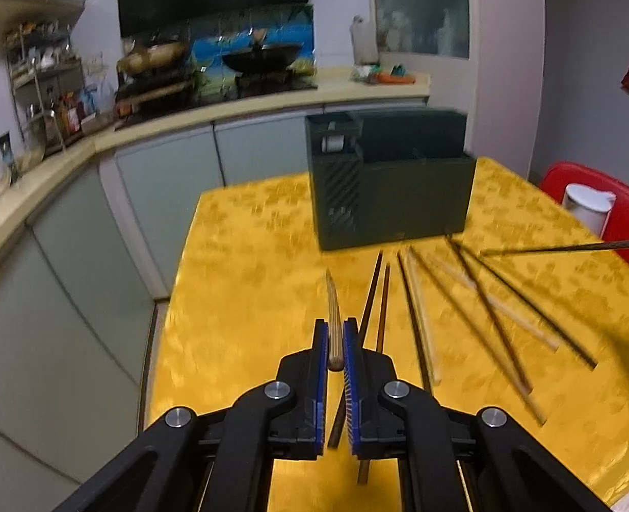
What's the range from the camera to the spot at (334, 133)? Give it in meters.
0.312m
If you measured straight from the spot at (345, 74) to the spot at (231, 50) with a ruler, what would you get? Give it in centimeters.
56.6cm
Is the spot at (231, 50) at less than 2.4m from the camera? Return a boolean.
True
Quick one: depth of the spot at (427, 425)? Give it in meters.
0.059m
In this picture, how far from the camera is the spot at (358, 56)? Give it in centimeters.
127.9cm
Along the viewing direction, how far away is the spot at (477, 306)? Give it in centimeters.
30.6cm
